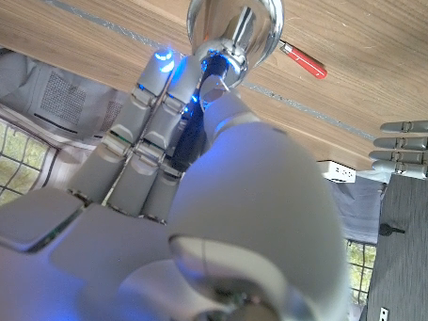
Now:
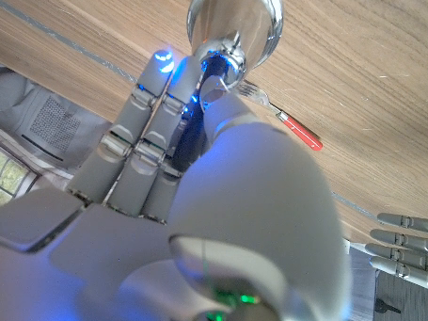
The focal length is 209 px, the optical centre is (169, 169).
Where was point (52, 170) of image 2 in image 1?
[69, 143]
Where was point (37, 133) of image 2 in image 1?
[48, 109]
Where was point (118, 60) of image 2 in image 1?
[119, 18]
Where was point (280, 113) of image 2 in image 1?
[284, 45]
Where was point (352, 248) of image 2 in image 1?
[358, 178]
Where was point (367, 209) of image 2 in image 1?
[371, 133]
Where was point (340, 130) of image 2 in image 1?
[344, 53]
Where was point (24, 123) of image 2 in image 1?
[34, 102]
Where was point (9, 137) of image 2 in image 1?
[24, 117]
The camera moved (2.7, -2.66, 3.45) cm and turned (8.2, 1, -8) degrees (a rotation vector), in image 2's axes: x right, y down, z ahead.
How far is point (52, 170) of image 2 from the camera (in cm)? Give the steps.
Match in image 1: (69, 143)
Lens distortion: small
Without the rotation = (69, 143) rotated by (-8.2, -1, 8) degrees = (68, 159)
Parallax in x = 68 - 52 = 16 px
Pixels from centre = 68 - 169 = -101 px
Depth = (focal length * move right - pixels from centre * move ahead) / parallax = (209 * 2.7 - (-101) * 3.45) / 16 = (564.3 - (-348.45)) / 16 = 912.75 / 16 = 57.0 cm
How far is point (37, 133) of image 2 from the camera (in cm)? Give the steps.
Match in image 1: (48, 109)
Lens distortion: small, but non-square pixels can throw off triangulation
Depth ~ 58.2 cm
